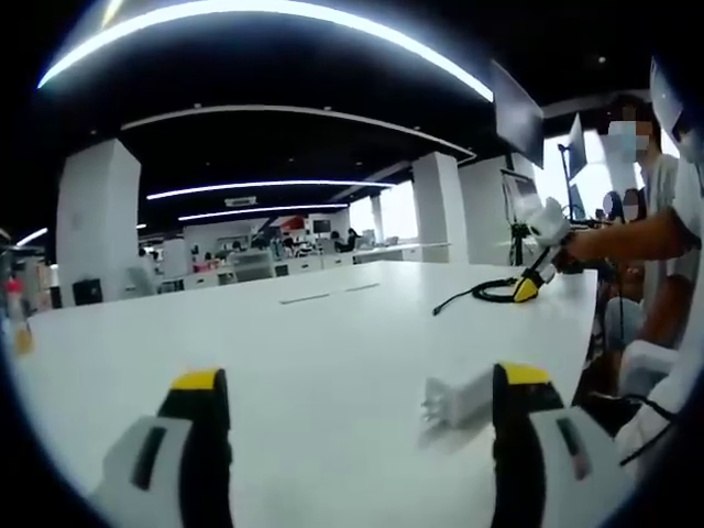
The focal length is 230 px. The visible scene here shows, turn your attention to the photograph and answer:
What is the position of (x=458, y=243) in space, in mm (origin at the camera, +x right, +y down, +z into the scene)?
(2063, -382, 4369)

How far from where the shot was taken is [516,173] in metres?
0.808

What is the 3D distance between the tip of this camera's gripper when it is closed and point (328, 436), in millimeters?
77

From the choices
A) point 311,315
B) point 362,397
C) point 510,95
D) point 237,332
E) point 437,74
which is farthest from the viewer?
point 437,74

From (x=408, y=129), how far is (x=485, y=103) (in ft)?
4.586

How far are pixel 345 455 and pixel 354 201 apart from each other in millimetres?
6505

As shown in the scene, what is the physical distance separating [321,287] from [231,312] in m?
0.319

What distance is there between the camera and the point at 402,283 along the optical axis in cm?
68.5

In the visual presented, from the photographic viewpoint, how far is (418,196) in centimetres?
478.2

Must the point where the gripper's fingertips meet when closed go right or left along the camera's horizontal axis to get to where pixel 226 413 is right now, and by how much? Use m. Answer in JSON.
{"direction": "left", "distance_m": 0.052}

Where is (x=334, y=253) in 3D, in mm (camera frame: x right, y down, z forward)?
(-346, -145, 3747)

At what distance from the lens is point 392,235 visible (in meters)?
6.079

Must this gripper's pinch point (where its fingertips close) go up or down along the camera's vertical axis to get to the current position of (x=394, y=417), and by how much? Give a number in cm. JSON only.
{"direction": "down", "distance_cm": 6.9}

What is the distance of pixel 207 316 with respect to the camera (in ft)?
1.554

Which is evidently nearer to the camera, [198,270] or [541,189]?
[198,270]

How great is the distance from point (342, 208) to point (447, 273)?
19.463 feet

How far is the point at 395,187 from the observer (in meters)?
5.908

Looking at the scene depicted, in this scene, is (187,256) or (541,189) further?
(541,189)

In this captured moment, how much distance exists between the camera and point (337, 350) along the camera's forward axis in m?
0.284

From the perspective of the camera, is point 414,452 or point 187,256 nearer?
point 414,452

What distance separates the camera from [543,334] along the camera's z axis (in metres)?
0.211

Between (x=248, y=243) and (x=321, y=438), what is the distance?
21.722 feet

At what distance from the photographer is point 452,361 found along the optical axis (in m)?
0.217

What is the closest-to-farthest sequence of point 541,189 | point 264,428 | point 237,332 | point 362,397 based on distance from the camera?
point 264,428
point 362,397
point 237,332
point 541,189

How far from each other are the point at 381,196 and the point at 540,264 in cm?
609.2

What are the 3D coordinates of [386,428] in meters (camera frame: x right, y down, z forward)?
(0.022, 0.121, 0.136)

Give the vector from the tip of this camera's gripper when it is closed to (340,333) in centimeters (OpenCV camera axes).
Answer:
(-2.2, 5.8, 21.7)
